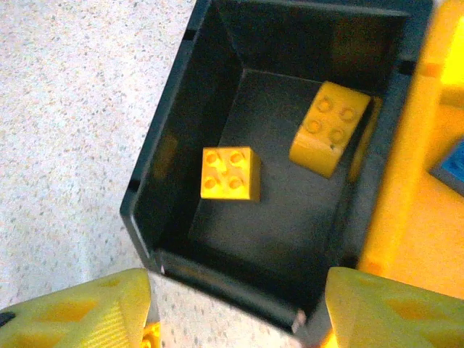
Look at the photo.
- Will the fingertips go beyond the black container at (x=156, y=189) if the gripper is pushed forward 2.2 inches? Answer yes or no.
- no
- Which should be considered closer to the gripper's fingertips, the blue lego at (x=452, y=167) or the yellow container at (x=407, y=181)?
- the yellow container
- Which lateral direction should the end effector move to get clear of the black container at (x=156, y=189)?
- right
